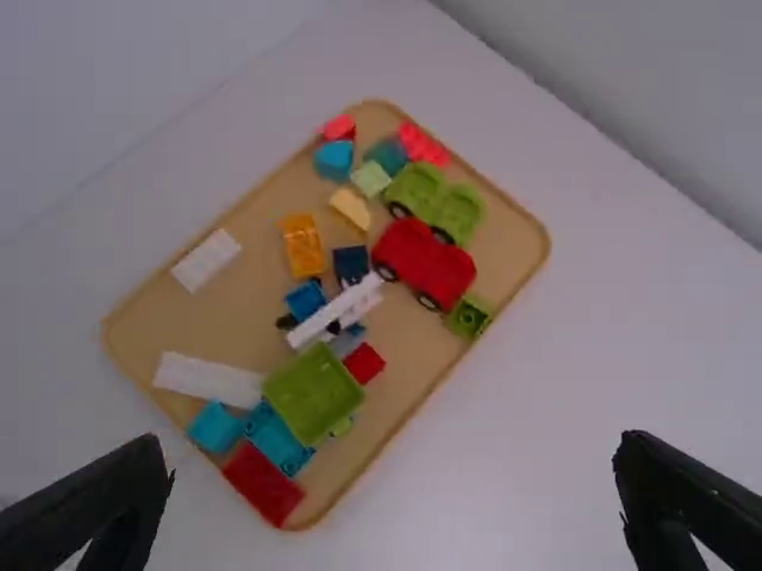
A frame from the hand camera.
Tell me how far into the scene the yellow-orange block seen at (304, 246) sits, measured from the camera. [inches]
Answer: 17.2
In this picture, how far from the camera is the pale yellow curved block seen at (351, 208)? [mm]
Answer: 445
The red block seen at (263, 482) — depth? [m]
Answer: 0.373
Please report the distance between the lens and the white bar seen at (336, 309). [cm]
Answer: 40.2
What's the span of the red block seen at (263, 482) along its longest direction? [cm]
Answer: 6.4
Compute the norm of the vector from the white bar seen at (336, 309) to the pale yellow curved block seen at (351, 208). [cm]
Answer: 10.5
